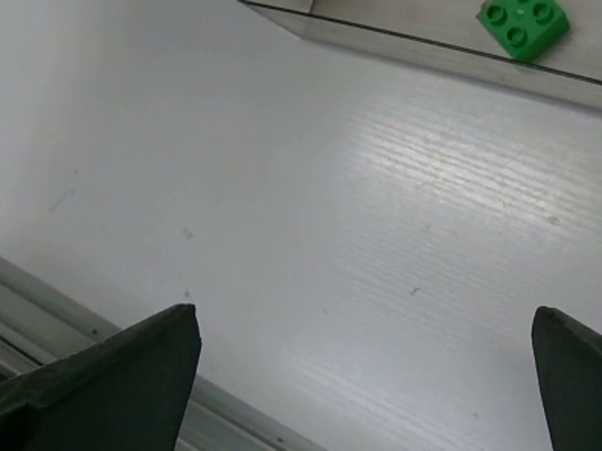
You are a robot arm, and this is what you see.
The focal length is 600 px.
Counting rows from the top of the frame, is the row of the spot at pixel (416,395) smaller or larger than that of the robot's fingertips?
larger
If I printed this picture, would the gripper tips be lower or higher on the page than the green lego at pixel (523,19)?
lower
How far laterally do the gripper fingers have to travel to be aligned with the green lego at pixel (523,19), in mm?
right by 71 millimetres
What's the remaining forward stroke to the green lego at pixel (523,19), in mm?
190 millimetres
